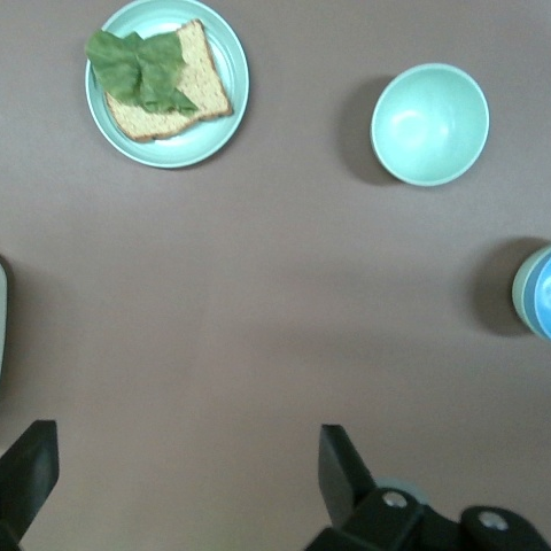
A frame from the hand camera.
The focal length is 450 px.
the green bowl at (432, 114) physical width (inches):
5
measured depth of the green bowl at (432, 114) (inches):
22
